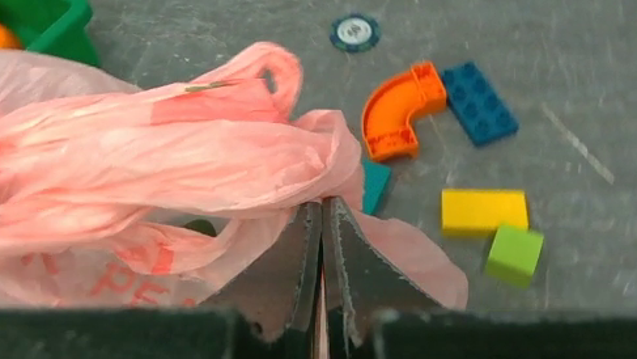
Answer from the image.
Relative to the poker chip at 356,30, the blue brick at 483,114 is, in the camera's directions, 3.3 in to the right, 2.7 in down and 2.5 in back.
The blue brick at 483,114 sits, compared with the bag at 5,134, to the right in the photo.
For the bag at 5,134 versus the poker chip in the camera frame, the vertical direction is down.
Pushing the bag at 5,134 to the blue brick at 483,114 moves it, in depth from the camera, farther
